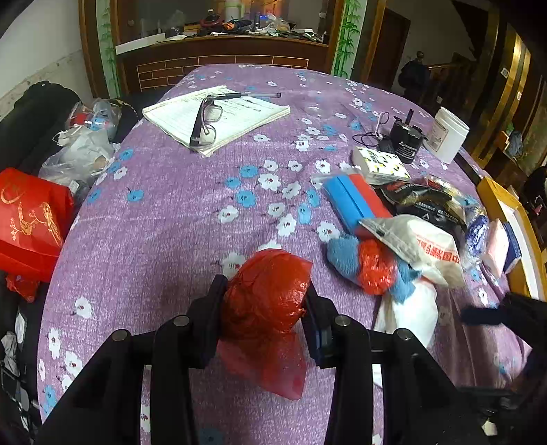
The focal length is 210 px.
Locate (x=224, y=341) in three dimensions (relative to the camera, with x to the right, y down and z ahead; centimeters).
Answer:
(-2.3, 5.6, 8.9)

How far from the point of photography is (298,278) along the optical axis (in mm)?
92

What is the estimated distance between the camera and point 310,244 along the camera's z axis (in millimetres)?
183

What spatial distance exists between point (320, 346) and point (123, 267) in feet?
0.53

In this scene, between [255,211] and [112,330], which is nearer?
[112,330]

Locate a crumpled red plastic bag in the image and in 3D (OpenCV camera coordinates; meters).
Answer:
[268,292], at (-0.002, 0.029, 0.087)

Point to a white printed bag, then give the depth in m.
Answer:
[420, 247], 0.139 m

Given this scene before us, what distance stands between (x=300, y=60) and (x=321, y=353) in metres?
1.28

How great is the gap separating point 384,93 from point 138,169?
772 millimetres

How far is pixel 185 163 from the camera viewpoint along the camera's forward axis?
0.738 ft

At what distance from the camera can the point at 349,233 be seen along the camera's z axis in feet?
0.64

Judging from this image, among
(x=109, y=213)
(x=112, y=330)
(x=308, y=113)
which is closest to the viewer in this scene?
(x=112, y=330)

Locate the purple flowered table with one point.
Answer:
[189, 212]

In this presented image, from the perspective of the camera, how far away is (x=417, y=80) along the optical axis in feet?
6.68

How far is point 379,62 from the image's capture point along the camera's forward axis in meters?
3.31

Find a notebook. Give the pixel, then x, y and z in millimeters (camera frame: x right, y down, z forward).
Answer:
(247, 117), at (-38, -162, 301)

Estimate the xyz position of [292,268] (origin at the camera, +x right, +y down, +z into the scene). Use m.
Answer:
(0.008, 0.021, 0.094)

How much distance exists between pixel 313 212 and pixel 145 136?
25.0 cm

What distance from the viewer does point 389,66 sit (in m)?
3.32

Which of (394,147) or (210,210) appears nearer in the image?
(210,210)

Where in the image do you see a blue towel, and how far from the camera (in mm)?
(345,258), 153 mm

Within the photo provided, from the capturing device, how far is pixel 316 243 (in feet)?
0.61
